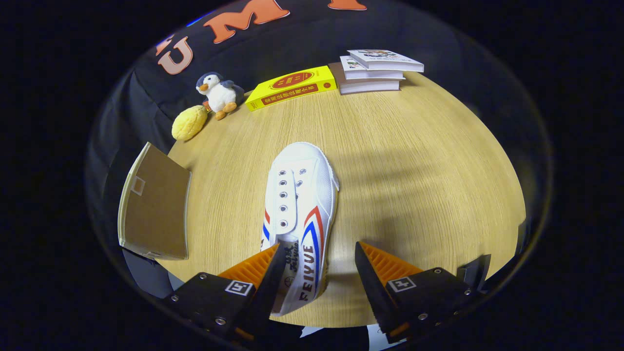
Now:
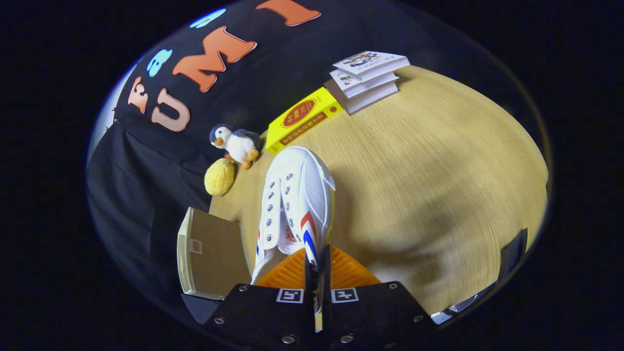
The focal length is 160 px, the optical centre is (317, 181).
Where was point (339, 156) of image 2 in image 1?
[314, 125]
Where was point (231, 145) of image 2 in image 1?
[213, 93]
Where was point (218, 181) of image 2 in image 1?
[186, 125]
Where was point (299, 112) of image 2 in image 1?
[292, 79]
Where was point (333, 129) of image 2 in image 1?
[318, 102]
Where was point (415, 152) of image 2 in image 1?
[393, 142]
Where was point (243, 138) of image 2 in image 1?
[228, 89]
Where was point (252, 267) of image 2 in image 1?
[187, 222]
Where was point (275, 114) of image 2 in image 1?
[269, 76]
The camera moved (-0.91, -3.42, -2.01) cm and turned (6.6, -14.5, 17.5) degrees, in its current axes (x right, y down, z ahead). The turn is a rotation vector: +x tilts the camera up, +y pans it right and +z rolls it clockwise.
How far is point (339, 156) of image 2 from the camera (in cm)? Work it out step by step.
Match in image 1: (314, 125)
Lens distortion: too large to triangulate
Estimated depth ≈ 32.9 cm
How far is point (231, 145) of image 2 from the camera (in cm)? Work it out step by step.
Match in image 1: (213, 93)
Lens distortion: too large to triangulate
Estimated depth ≈ 52.8 cm
